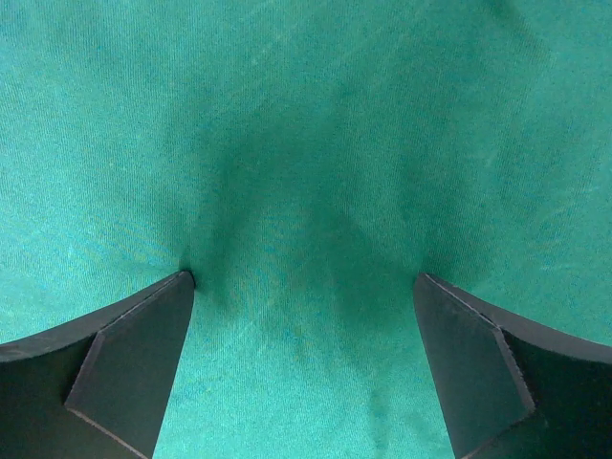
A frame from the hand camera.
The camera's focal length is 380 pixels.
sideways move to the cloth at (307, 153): right by 0.4 cm
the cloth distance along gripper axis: 2.5 cm
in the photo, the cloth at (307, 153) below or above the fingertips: above
